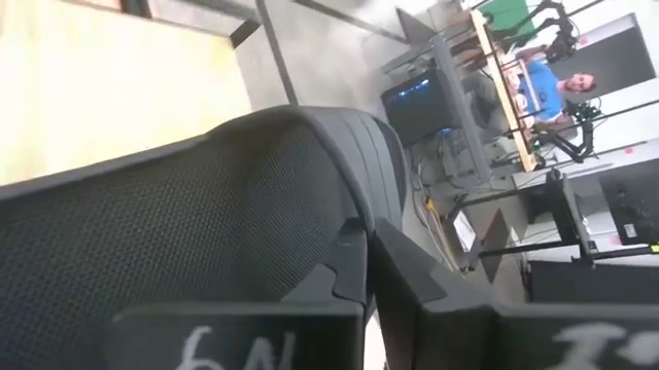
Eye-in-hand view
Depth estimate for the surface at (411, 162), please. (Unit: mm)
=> 2737 millimetres
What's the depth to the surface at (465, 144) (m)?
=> 2.628 metres
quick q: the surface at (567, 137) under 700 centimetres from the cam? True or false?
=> true
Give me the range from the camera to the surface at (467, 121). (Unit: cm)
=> 247.4 centimetres
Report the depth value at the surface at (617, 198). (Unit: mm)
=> 2412 millimetres
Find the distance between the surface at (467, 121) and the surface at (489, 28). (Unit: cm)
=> 82.6 centimetres
